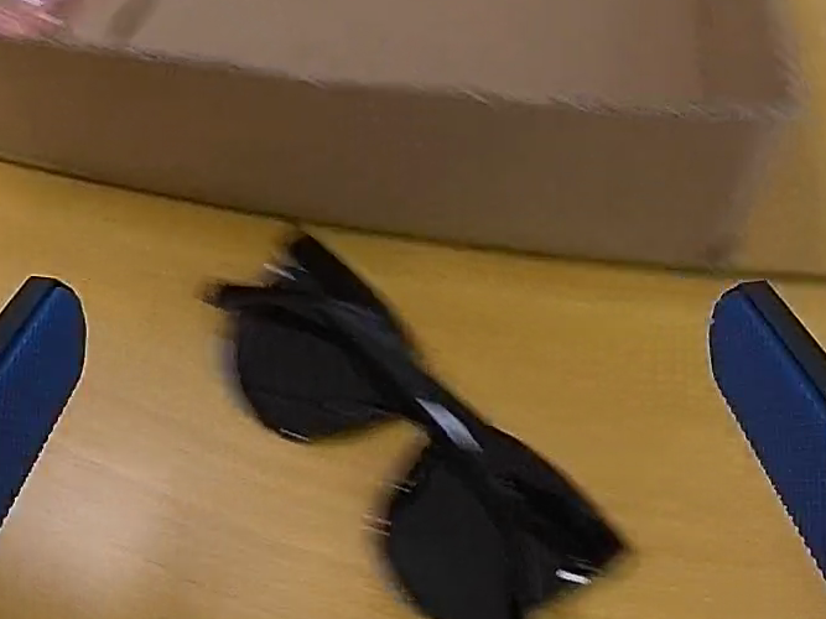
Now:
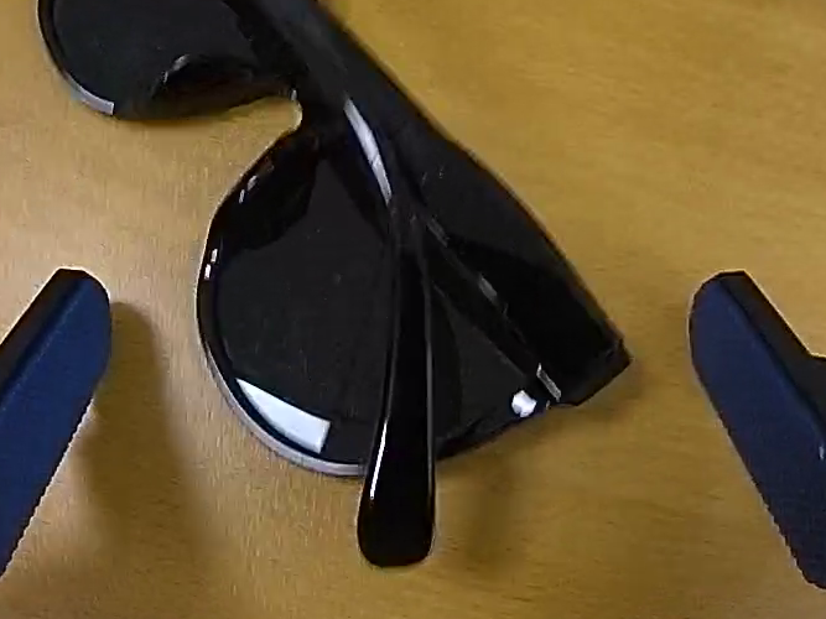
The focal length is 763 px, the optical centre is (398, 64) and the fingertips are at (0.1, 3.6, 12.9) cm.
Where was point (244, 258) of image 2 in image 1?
[402, 520]
